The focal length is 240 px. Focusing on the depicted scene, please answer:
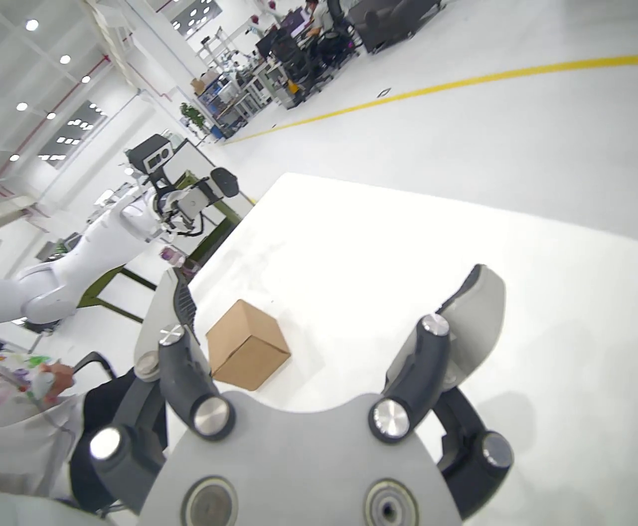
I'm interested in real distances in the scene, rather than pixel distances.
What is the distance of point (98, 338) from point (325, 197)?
10.868 feet

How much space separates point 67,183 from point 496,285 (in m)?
6.600

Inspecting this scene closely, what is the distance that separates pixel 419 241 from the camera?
0.315 meters

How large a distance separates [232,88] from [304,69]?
1628 mm

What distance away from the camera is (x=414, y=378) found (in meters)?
0.063

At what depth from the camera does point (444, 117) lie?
1.482 meters

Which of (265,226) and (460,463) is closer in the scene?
(460,463)

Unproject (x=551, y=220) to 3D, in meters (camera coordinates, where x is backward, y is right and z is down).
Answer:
(-0.228, 0.244, -0.028)

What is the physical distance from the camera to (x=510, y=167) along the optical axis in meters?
0.996

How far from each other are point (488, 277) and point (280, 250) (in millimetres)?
447

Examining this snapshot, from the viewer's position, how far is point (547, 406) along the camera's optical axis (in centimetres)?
15.9

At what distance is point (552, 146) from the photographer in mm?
925

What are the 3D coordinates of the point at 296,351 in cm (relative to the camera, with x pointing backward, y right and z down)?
(-33.7, -2.7, 14.9)

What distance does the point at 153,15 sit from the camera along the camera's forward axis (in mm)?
3522

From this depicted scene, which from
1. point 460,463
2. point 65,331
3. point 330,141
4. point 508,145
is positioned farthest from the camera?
point 65,331

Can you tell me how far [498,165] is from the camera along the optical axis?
1.041 meters

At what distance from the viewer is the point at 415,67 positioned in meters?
2.213

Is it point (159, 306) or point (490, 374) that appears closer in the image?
point (159, 306)

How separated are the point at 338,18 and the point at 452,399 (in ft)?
13.962

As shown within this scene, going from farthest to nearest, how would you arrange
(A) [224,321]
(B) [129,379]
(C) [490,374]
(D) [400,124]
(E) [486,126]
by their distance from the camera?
(D) [400,124] → (E) [486,126] → (B) [129,379] → (A) [224,321] → (C) [490,374]

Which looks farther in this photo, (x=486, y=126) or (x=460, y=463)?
(x=486, y=126)

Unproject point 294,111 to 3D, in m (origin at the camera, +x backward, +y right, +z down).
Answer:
(-3.480, -0.306, -2.049)

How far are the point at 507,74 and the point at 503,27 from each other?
2.966 feet
